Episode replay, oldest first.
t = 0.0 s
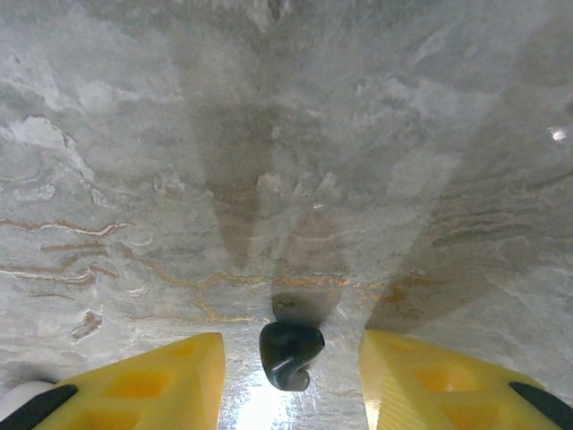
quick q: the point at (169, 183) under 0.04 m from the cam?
No
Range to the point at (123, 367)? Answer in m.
The point at (123, 367) is at a depth of 0.072 m.
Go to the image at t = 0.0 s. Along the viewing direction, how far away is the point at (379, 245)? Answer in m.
As far as I can tell, the point at (379, 245) is 0.074 m from the camera.
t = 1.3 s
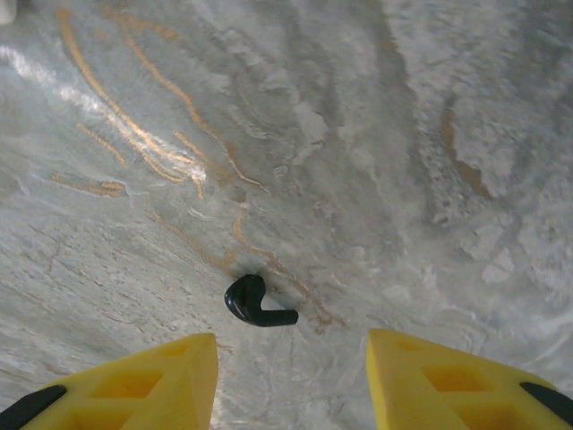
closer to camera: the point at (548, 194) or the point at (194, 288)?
In the comparison between the point at (548, 194) and the point at (194, 288), the closer to the camera is the point at (548, 194).
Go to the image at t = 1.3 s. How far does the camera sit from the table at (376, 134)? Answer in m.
Seen from the camera, the table at (376, 134) lies at a depth of 0.103 m.
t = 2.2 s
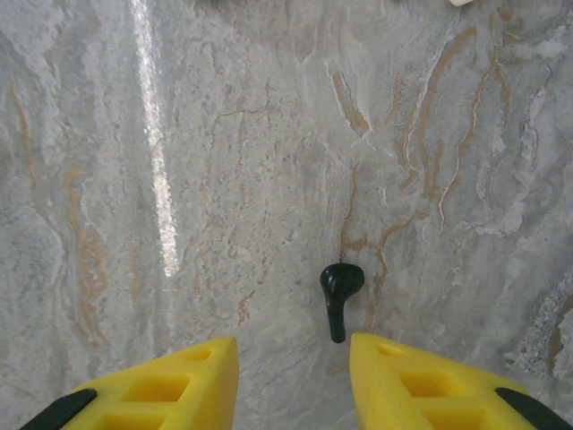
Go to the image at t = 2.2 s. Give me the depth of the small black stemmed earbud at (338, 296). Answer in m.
From the lens, the small black stemmed earbud at (338, 296) is about 0.131 m away.
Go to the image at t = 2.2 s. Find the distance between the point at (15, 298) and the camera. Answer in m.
Relative to the camera, the point at (15, 298) sits at a depth of 0.152 m.
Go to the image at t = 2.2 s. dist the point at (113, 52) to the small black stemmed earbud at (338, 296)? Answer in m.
As the crow flies, the point at (113, 52) to the small black stemmed earbud at (338, 296) is 0.127 m.
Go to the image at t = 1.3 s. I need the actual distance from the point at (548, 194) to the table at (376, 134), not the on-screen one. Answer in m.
The estimated distance from the table at (376, 134) to the point at (548, 194) is 0.063 m.
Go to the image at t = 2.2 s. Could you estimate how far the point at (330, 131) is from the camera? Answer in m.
The point at (330, 131) is at a depth of 0.131 m.
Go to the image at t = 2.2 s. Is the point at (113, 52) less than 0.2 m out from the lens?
Yes
